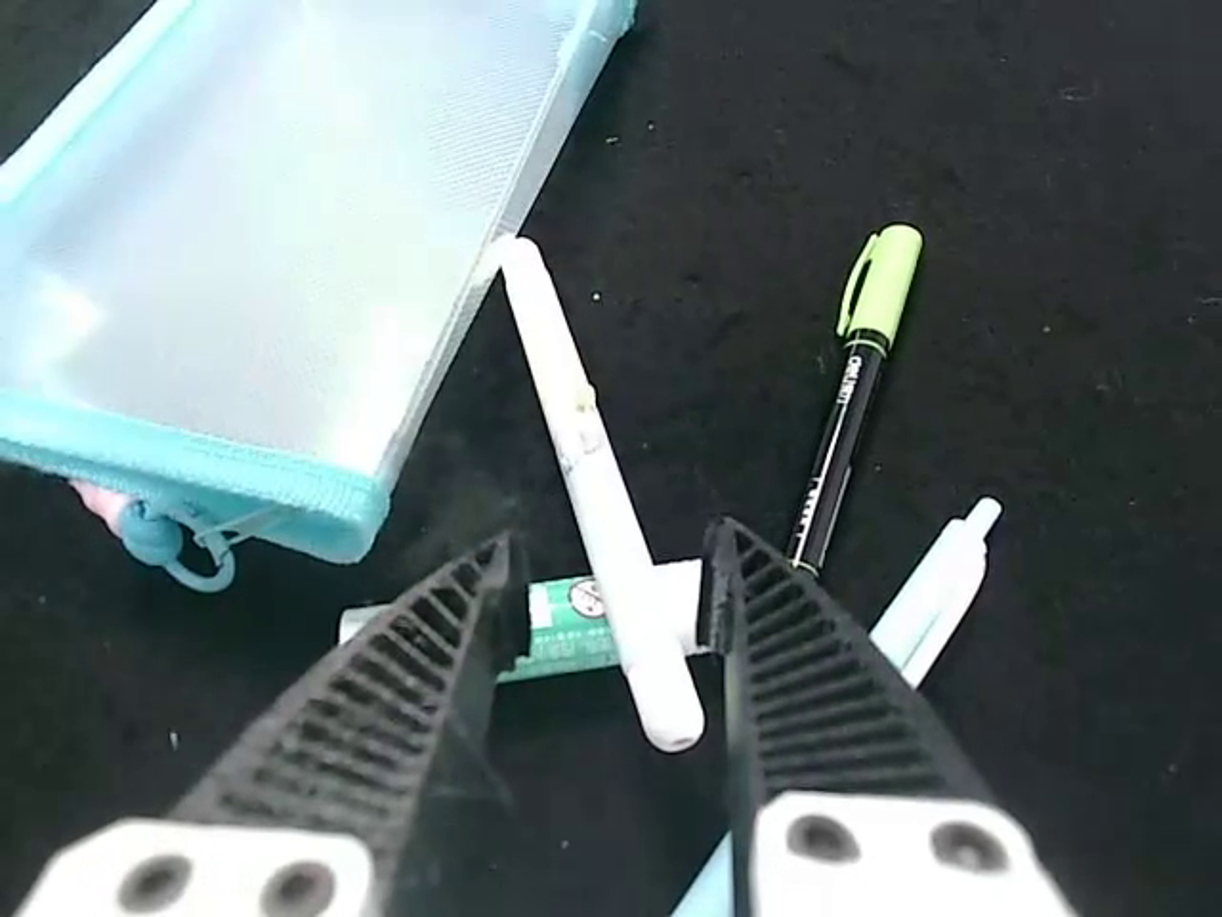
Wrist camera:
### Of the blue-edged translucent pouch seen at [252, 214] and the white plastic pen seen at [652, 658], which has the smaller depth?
The white plastic pen is closer to the camera.

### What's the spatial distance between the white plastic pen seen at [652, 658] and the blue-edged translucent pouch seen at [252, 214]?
It comes to 156 mm.

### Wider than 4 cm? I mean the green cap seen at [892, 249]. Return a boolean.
false

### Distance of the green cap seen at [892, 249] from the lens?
231 mm from the camera.

